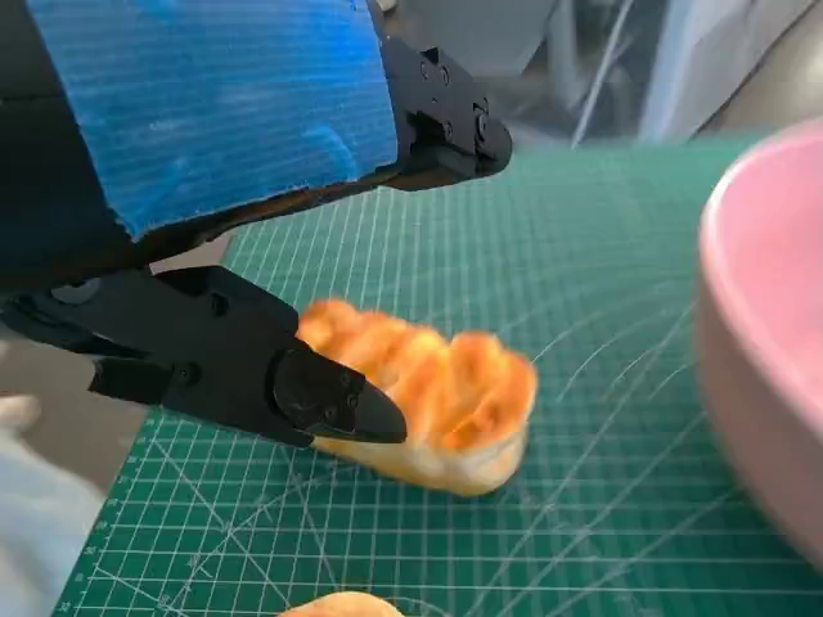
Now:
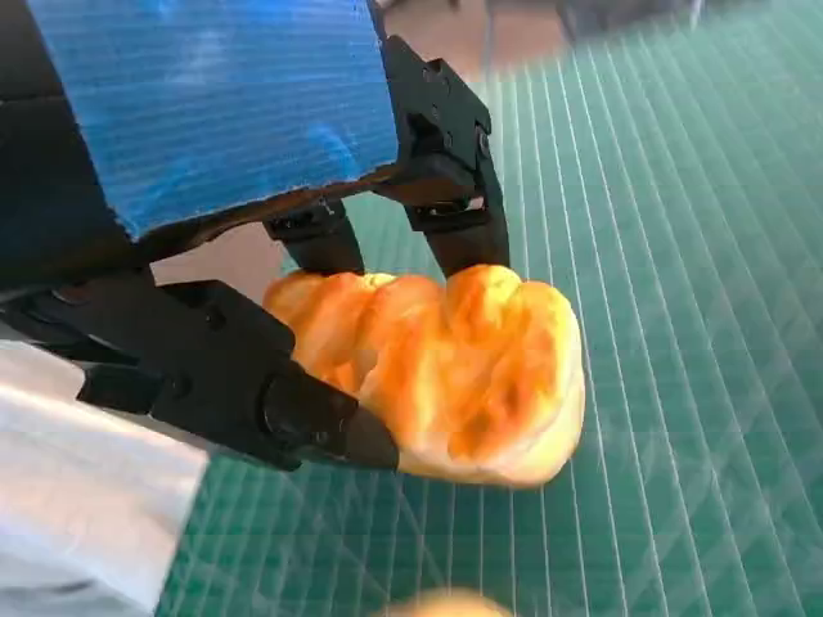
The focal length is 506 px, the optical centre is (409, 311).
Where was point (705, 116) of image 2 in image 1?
[577, 224]
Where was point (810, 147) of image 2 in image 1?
[642, 264]
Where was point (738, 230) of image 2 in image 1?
[589, 319]
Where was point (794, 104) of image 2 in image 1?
[636, 229]
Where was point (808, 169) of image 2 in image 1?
[639, 280]
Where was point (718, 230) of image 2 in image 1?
[575, 317]
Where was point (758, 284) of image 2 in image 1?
[597, 362]
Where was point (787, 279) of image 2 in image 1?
[616, 361]
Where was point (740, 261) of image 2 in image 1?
[587, 343]
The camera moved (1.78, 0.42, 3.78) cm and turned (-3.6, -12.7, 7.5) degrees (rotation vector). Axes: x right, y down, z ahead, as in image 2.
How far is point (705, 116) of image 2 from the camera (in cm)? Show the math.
Match in image 1: (577, 224)
Lens distortion: small
Without the rotation = (577, 224) rotated by (3.6, 12.7, -7.5) degrees = (700, 148)
Disparity in y = 148 - 116 = 32 px
Pixels from centre = 148 - 311 = -163 px
Depth = (focal length · move down - pixels from centre · move ahead) / disparity = (506 · 0.42 - (-163) · 3.78) / 32 = (212.52 - (-616.14)) / 32 = 828.66 / 32 = 25.9 cm
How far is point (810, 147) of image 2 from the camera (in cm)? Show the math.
Match in image 1: (642, 264)
Lens distortion: small
Without the rotation = (642, 264) rotated by (3.6, 12.7, -7.5) degrees = (787, 180)
Disparity in y = 180 - 147 = 33 px
Pixels from centre = 180 - 311 = -131 px
Depth = (focal length · move down - pixels from centre · move ahead) / disparity = (506 · 0.42 - (-131) · 3.78) / 33 = (212.52 - (-495.18)) / 33 = 707.7 / 33 = 21.4 cm
